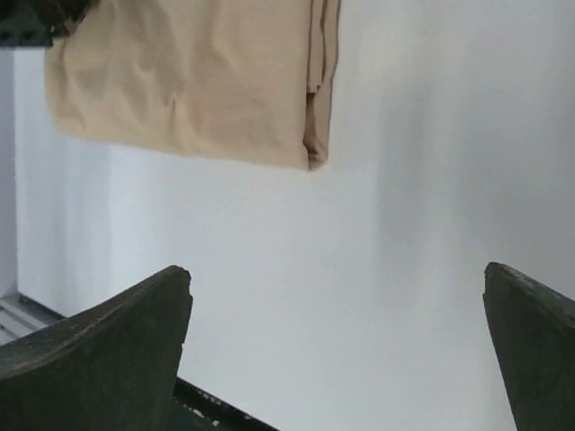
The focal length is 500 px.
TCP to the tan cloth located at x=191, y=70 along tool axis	0.215 m
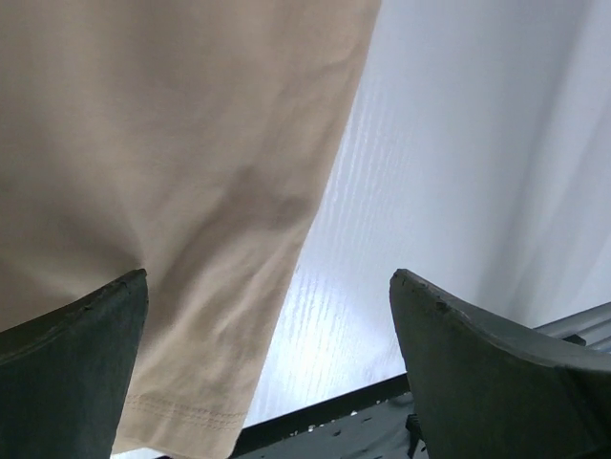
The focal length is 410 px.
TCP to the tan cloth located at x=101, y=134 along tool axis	0.024 m
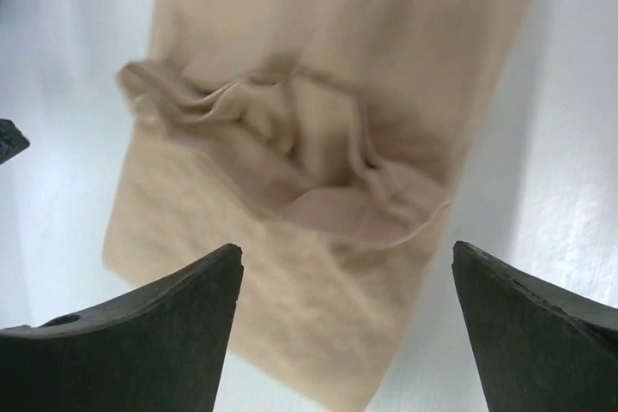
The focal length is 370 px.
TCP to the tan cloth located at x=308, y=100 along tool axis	0.108 m
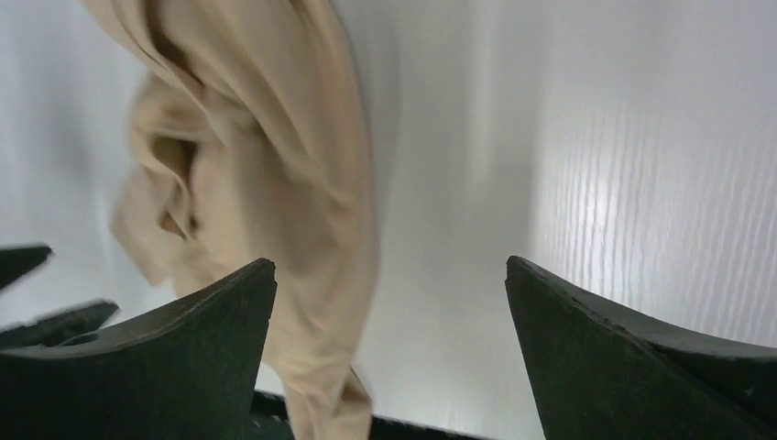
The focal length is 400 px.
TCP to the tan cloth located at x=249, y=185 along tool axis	0.057 m
